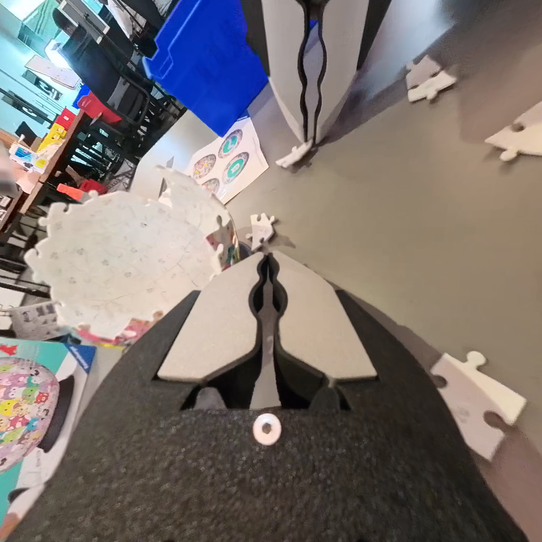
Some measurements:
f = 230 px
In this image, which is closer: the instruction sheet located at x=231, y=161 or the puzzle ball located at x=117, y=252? the puzzle ball
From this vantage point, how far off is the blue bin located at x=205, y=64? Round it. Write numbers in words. twenty-six centimetres
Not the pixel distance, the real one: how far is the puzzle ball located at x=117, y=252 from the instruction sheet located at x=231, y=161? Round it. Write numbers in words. eighteen centimetres
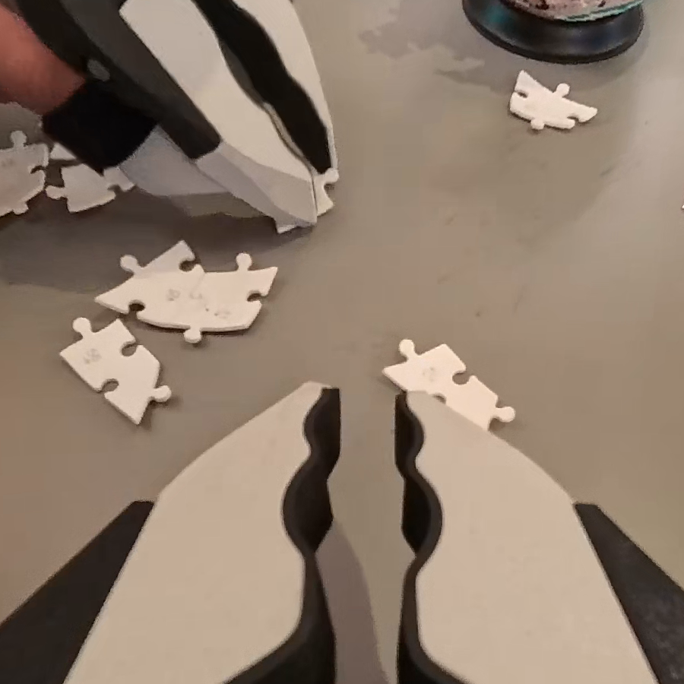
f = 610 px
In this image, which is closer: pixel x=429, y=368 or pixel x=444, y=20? pixel x=429, y=368
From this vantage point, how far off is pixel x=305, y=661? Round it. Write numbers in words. seven centimetres
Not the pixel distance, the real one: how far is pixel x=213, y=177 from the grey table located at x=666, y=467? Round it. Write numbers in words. eighteen centimetres
